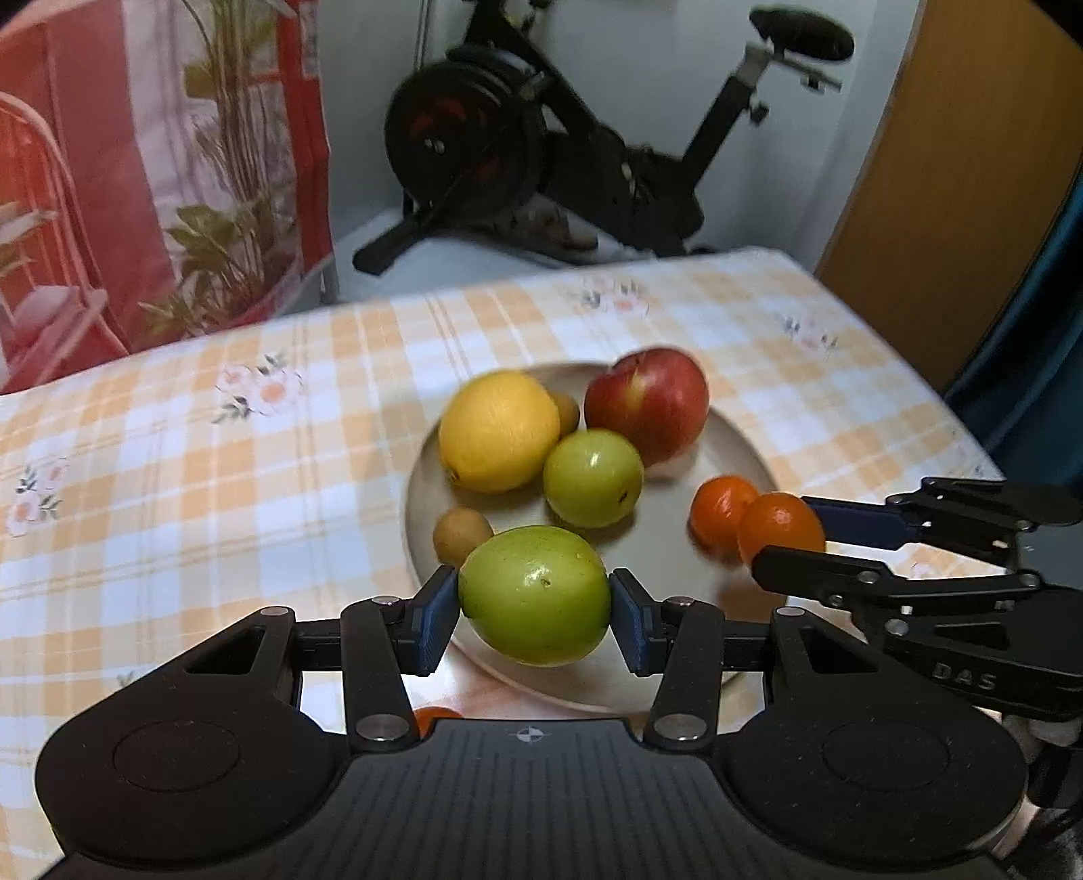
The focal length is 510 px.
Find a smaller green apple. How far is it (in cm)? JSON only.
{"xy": [591, 476], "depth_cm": 22.3}
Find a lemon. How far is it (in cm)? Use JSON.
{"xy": [499, 438], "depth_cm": 23.1}
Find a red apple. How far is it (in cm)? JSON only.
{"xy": [646, 403], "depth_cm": 23.9}
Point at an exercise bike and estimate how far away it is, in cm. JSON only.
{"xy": [576, 149], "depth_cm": 98.9}
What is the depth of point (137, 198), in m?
0.41
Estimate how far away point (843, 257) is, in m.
0.64
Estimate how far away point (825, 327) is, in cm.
40.9
